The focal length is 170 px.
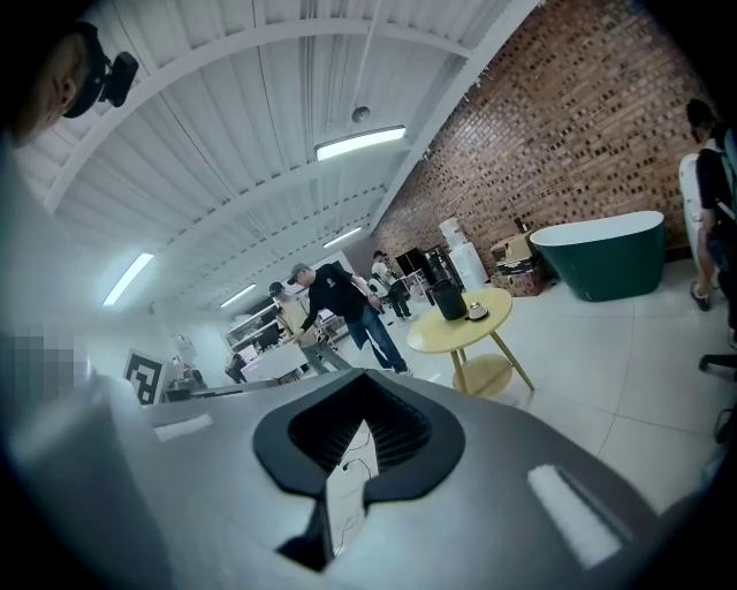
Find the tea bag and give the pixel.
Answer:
[350,489]

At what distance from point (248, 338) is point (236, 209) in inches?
156.47

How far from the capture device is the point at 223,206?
176.6cm

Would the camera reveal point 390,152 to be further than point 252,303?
No

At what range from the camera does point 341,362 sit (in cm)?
212.8

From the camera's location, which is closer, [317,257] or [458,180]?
[458,180]

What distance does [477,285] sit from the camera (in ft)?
7.86

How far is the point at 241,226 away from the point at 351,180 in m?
2.16

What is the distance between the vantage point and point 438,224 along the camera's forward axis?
9.864 ft

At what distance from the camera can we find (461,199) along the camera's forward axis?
7.474 feet

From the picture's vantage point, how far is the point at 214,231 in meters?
2.05

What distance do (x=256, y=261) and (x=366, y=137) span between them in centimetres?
376.1

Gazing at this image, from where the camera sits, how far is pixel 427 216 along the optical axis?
313.0 cm

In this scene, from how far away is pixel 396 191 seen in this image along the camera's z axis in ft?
11.43

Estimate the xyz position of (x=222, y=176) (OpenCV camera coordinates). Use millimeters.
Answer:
(-1645, -1287, 1391)

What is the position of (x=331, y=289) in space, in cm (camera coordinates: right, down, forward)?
(-39.6, -1.5, 178.3)

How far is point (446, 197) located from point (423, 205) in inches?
24.62
